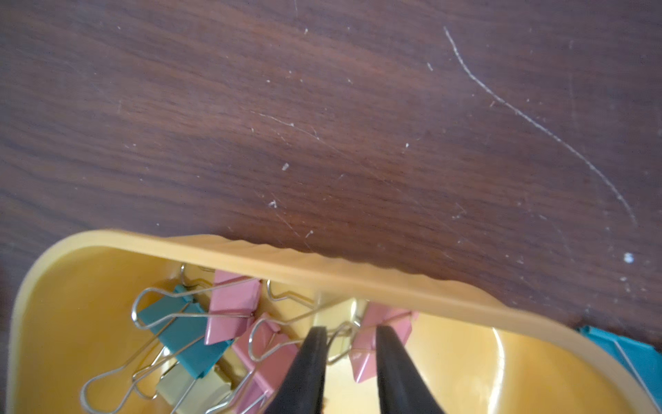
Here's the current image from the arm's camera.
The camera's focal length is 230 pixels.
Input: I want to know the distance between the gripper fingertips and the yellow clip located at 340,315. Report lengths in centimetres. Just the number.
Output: 5.0
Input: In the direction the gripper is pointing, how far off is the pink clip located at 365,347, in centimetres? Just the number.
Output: 2.3
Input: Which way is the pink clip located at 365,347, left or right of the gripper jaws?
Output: right
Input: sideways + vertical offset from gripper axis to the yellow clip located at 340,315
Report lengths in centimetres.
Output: left 0.1; down 3.2
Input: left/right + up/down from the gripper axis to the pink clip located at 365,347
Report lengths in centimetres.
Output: right 1.4; down 3.8
